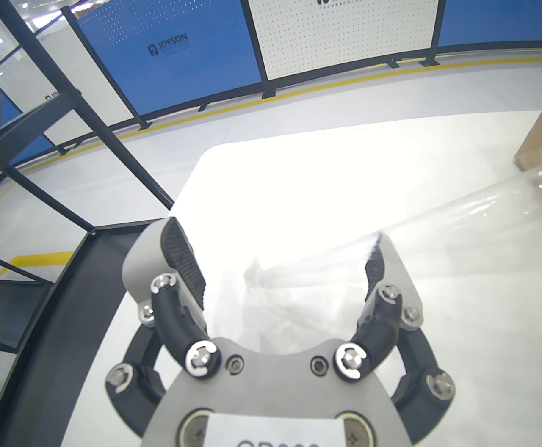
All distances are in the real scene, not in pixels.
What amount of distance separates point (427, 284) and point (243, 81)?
221.5 cm

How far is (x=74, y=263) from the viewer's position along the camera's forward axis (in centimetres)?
53.1

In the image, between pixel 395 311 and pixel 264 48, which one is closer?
pixel 395 311

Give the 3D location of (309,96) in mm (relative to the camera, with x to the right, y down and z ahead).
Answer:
(279, -1079, 1696)

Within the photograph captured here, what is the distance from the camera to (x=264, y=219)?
0.774 feet

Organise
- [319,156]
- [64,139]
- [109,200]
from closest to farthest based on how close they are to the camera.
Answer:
[319,156], [109,200], [64,139]

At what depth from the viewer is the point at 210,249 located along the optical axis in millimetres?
230

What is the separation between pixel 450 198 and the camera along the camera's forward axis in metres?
0.19

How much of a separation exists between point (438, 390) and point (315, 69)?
223.7cm

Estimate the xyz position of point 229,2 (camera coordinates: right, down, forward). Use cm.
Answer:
(-35.7, -165.6, 139.8)

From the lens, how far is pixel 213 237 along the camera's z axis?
239 millimetres

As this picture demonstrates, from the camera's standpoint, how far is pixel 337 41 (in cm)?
158.3

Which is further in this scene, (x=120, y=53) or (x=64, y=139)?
(x=64, y=139)

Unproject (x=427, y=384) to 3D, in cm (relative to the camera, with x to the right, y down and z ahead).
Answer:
(5.1, 5.5, 6.3)

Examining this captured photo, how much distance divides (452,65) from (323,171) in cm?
227.1

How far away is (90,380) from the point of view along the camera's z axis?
16.8cm

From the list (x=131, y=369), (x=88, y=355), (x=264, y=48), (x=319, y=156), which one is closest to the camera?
(x=131, y=369)

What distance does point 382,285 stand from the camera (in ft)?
0.29

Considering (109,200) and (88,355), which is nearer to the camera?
(88,355)

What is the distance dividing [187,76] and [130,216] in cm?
142.6

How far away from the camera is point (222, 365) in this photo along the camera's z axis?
0.06m

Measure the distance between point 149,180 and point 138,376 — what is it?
0.46 meters

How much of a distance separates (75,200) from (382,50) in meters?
2.78
